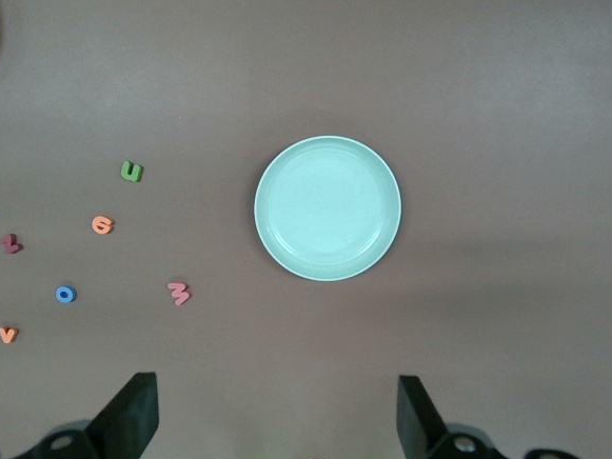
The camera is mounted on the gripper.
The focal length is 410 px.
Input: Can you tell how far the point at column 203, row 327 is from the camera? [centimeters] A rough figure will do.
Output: 61 cm
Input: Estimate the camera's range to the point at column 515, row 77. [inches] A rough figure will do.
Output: 21 in
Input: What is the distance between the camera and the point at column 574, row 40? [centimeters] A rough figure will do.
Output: 53 cm
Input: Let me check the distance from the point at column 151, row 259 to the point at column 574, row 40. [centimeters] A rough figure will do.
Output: 65 cm
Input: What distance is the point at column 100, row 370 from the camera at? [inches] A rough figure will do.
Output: 25 in
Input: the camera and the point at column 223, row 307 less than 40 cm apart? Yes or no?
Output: no
